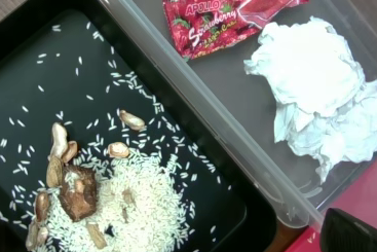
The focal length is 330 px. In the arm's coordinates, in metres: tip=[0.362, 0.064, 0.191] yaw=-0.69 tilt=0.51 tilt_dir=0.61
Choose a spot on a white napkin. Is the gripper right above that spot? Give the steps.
White napkin: pixel (324, 92)
Where the gripper would land: (127, 154)
Gap right in the image: about 0.168 m
Gap up in the image: about 0.056 m
Image right, in the arm's axes = (cos(yaw), sin(yaw)) = (cos(-0.69), sin(-0.69)) = (0.771, -0.637)
Image up, in the arm's axes = (-sin(yaw), cos(yaw)) = (0.637, 0.771)
Move = gap right * image right + gap up * image up = 0.168 * (0.771, -0.637) + 0.056 * (0.637, 0.771) = (0.165, -0.064) m
Target = tip + move = (0.362, 0.064) + (0.165, -0.064) = (0.527, 0.000) m
Distance to move = sqrt(0.165^2 + (-0.064)^2) = 0.177 m
Lined up (within 0.02 m)? 0.177 >= 0.02, so no
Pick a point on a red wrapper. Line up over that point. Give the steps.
Red wrapper: pixel (235, 10)
Where the gripper would land: (127, 154)
Gap right in the image: about 0.094 m
Gap up in the image: about 0.128 m
Image right, in the arm's axes = (cos(yaw), sin(yaw)) = (cos(-0.69), sin(-0.69)) = (0.771, -0.637)
Image up, in the arm's axes = (-sin(yaw), cos(yaw)) = (0.637, 0.771)
Move = gap right * image right + gap up * image up = 0.094 * (0.771, -0.637) + 0.128 * (0.637, 0.771) = (0.154, 0.039) m
Target = tip + move = (0.362, 0.064) + (0.154, 0.039) = (0.516, 0.103) m
Distance to move = sqrt(0.154^2 + 0.039^2) = 0.159 m
Lined up to begin with (within 0.02 m)? 0.159 >= 0.02, so no
